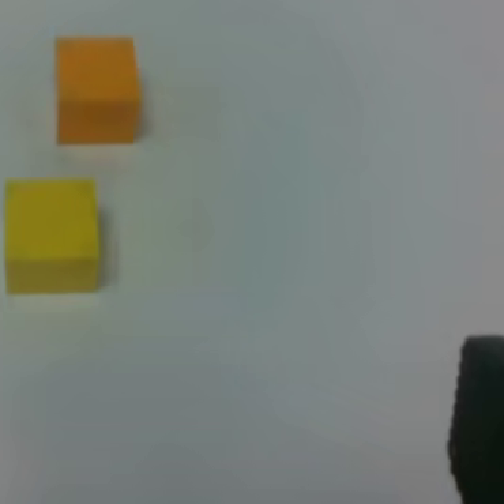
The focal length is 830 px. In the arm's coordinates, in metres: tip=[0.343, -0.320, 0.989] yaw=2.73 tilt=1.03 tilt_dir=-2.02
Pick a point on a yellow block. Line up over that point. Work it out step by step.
Yellow block: pixel (53, 236)
Going straight down, the gripper lands: below the image
Offset right in the image ≈ -0.018 m
Offset up in the image ≈ 0.143 m
Image right, in the arm's axes = (cos(yaw), sin(yaw)) = (cos(2.73), sin(2.73)) = (-0.916, 0.400)
Image up, in the arm's axes = (-sin(yaw), cos(yaw)) = (-0.400, -0.916)
Move = offset right × image right + offset up × image up = -0.018 × (-0.916, 0.400) + 0.143 × (-0.400, -0.916) = (-0.041, -0.138) m
Goal = tip + move = (0.343, -0.320) + (-0.041, -0.138) = (0.302, -0.458) m
Distance to move = √((-0.041)² + (-0.138)²) = 0.144 m
Already lined up (within 0.02 m)? 0.144 ≥ 0.02, so no
